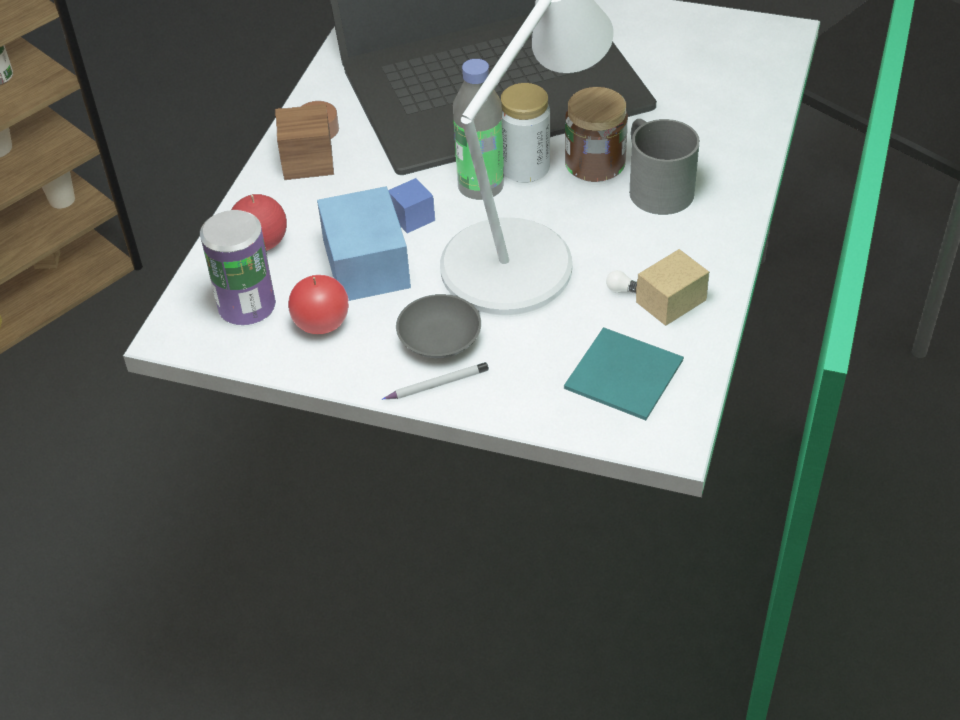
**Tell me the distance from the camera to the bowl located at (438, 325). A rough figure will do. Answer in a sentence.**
The camera is 158 cm from the bowl located at (438, 325).

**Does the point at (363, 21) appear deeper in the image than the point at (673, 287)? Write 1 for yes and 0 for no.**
1

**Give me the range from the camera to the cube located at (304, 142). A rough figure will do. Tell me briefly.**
Depth: 173 cm.

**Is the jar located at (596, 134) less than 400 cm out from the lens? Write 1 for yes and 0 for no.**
1

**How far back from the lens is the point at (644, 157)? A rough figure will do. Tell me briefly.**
Estimated at 165 cm.

